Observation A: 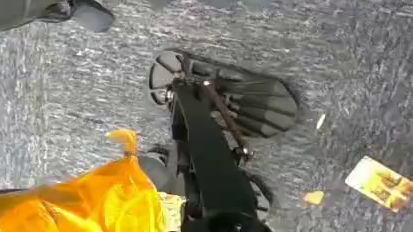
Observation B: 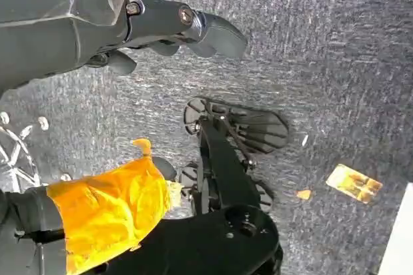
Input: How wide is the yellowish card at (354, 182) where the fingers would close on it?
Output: 5.4 cm
